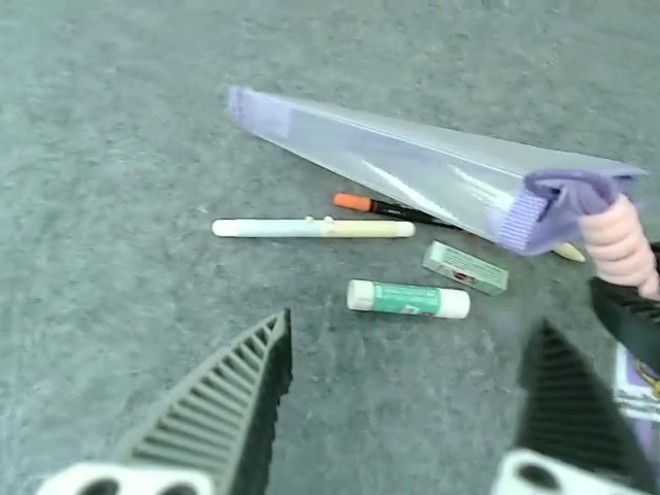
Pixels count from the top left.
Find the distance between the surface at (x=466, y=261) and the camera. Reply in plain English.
The scene depth at the surface at (x=466, y=261) is 331mm.
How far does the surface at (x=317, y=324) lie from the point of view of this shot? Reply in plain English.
The camera is separated from the surface at (x=317, y=324) by 303mm.
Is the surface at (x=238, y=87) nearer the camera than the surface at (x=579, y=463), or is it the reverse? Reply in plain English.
Comparing how far the surface at (x=238, y=87) and the surface at (x=579, y=463) are from the camera, the nearer is the surface at (x=579, y=463).
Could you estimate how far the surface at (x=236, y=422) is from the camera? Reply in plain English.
The camera is separated from the surface at (x=236, y=422) by 88mm.
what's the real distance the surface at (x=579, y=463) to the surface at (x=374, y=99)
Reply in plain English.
The direct distance between the surface at (x=579, y=463) and the surface at (x=374, y=99) works out to 349mm.
